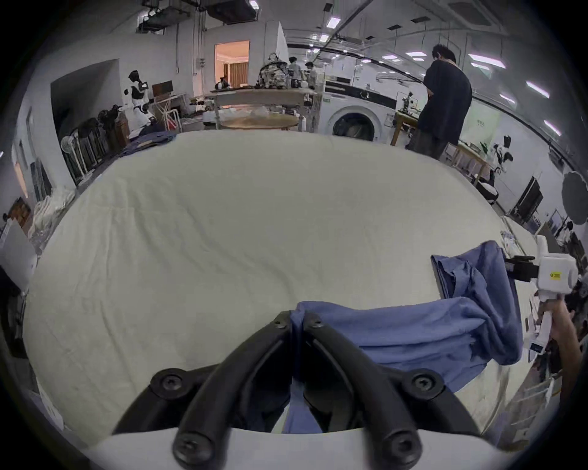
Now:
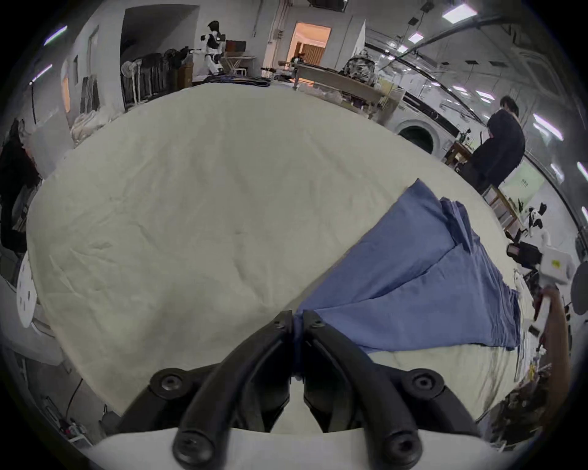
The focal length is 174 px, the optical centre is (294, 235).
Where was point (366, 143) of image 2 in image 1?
[265, 181]
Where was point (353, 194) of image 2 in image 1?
[220, 298]
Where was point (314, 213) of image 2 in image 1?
[175, 347]
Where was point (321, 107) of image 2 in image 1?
[222, 147]
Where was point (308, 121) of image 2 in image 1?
[192, 186]
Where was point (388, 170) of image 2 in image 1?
[289, 215]
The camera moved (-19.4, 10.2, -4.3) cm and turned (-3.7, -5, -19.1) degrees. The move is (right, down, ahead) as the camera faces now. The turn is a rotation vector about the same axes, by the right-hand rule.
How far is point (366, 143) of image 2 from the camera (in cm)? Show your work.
Match in image 1: (265, 181)
Lens distortion: too large to triangulate
Depth ≈ 42.9 cm
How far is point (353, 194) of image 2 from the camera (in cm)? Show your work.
Match in image 1: (220, 298)
Lens distortion: too large to triangulate
Depth ≈ 26.4 cm
